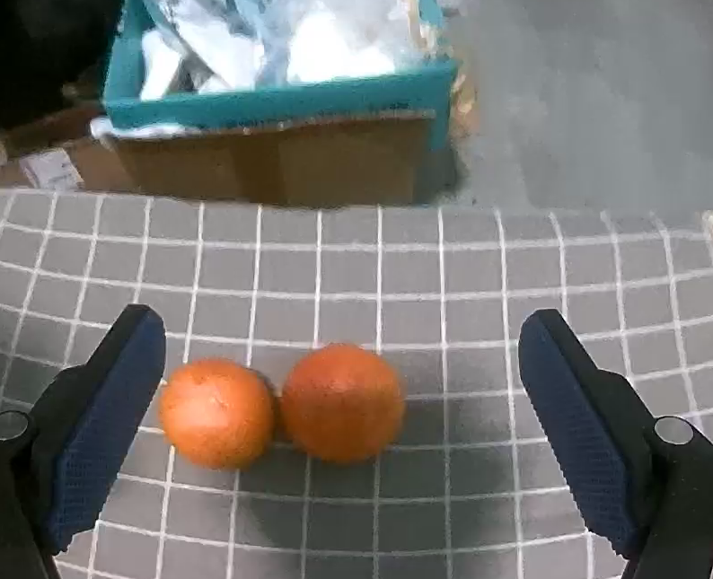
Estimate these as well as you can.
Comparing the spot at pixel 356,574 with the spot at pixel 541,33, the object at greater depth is the spot at pixel 541,33.
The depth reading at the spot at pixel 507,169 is 88.5 centimetres.
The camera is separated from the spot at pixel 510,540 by 28.8 centimetres.
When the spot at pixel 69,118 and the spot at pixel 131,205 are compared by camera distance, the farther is the spot at pixel 69,118.
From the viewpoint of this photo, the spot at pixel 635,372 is 32.7 centimetres away.
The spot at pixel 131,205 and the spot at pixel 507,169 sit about 67.6 centimetres from each other.
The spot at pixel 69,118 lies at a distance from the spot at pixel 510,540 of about 81.3 centimetres.
